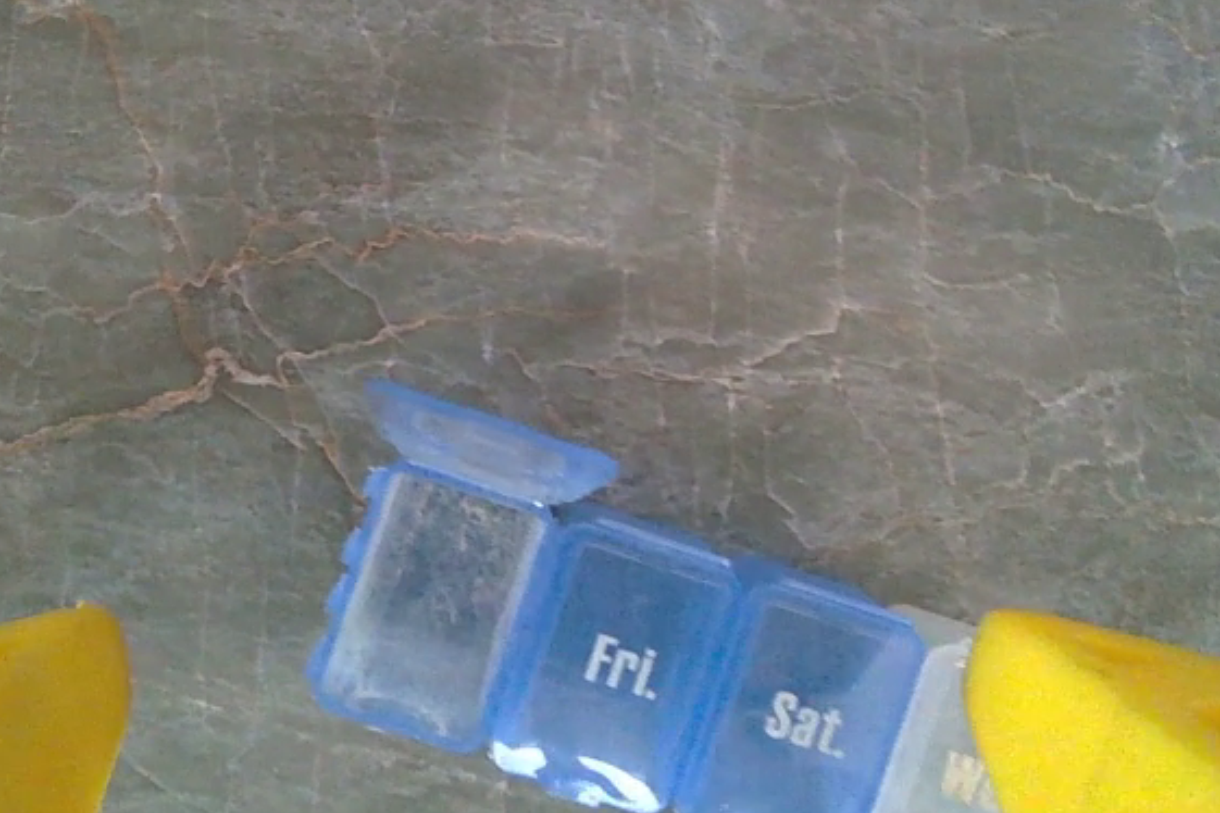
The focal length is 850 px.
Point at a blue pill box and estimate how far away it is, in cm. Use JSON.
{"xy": [640, 670], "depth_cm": 12.4}
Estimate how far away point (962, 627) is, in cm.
14.6
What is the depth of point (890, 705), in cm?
12.5
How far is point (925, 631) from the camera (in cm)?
14.4
